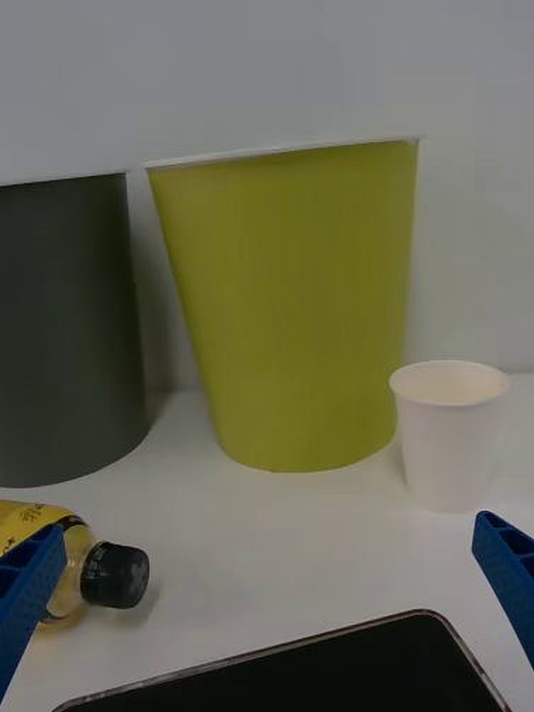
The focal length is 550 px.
is point (371, 131) closer than 680 millimetres to the camera
Write 1 for yes and 0 for no. 1
is point (24, 262) closer than 610 millimetres to the camera
Write 1 for yes and 0 for no. 1
is point (244, 175) closer than 100 millimetres to the camera
Write 1 for yes and 0 for no. 0
